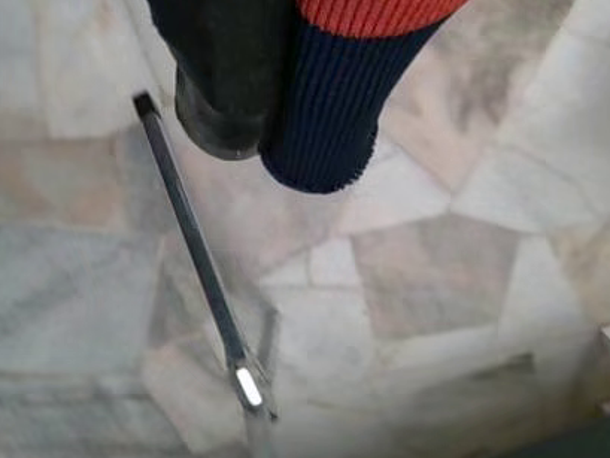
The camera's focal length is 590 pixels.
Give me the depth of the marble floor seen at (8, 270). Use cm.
84.2 centimetres
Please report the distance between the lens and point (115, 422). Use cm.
105.5 centimetres
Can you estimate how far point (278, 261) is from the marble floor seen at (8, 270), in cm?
40.0 centimetres
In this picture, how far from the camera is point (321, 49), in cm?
6.3 centimetres
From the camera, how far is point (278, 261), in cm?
93.9 centimetres
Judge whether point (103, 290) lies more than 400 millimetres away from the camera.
Yes
